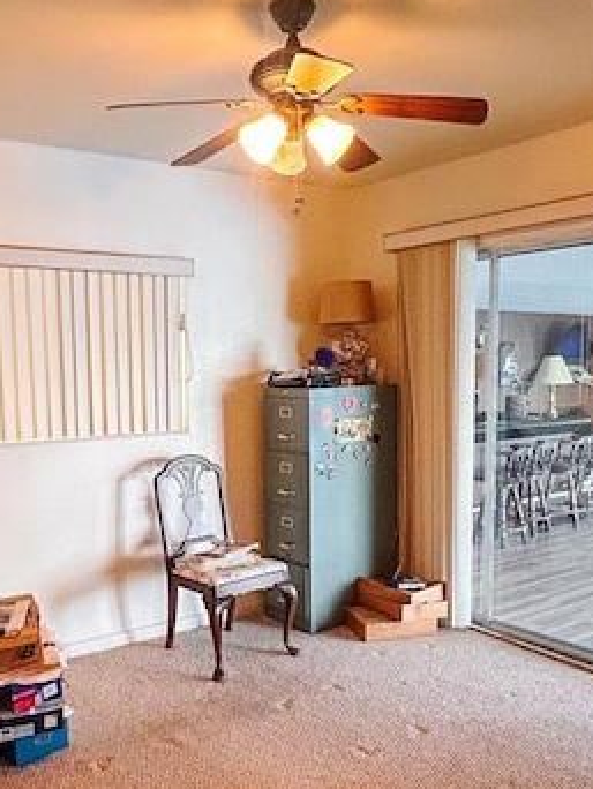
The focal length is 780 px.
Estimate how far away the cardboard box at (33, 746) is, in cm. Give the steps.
Opposite edges: (0, 751), (70, 738)
True size ≈ 27.8 cm
Size in pixels = √((70 - 0)² + (751 - 738)²) = 71 px
Distance = focal length · true size / size in pixels = 780 · 27.8 / 71 = 305.4 cm
